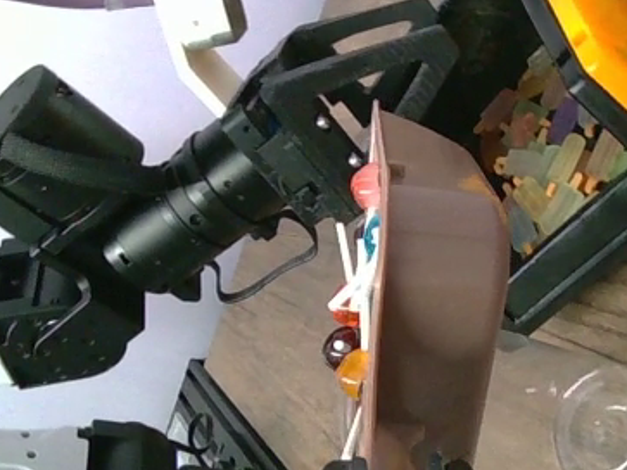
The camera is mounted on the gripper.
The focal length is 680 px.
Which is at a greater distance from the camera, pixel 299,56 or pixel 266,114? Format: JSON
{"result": "pixel 299,56"}
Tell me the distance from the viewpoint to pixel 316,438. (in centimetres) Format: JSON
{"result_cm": 51.5}
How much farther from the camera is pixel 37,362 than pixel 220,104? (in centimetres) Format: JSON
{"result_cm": 5.7}
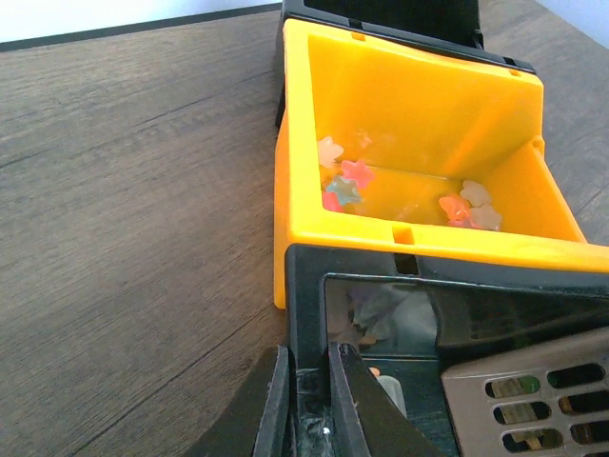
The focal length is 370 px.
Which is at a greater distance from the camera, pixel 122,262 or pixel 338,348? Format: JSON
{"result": "pixel 122,262"}
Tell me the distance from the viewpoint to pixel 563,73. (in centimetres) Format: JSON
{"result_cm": 40.9}
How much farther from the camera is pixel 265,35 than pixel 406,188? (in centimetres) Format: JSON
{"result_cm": 6.4}
